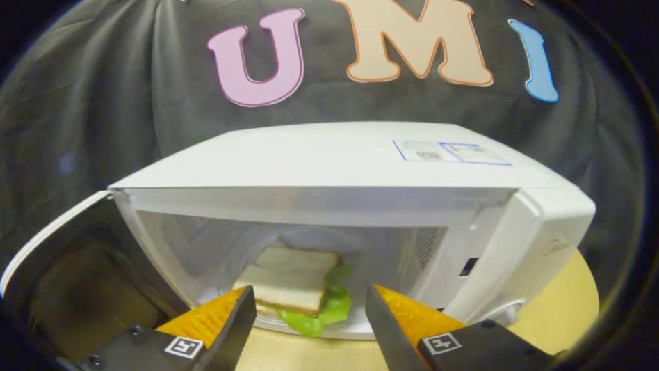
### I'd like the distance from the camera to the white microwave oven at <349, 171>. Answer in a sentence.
The white microwave oven at <349, 171> lies at roughly 13.7 centimeters from the camera.

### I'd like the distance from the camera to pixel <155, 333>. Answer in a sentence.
Pixel <155, 333> lies at roughly 5.2 centimeters from the camera.

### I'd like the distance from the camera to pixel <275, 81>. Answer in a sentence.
Pixel <275, 81> lies at roughly 48.5 centimeters from the camera.

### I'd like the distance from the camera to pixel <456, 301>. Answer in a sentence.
Pixel <456, 301> lies at roughly 14.0 centimeters from the camera.

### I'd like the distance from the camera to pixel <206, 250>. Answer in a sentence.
Pixel <206, 250> lies at roughly 28.0 centimeters from the camera.

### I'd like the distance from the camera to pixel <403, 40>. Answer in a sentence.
Pixel <403, 40> lies at roughly 37.9 centimeters from the camera.

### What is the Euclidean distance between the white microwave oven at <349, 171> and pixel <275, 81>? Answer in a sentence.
Between the white microwave oven at <349, 171> and pixel <275, 81>, the distance is 46.7 centimeters.

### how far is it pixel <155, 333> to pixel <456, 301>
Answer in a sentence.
A straight line from pixel <155, 333> to pixel <456, 301> would be 20.6 centimeters long.

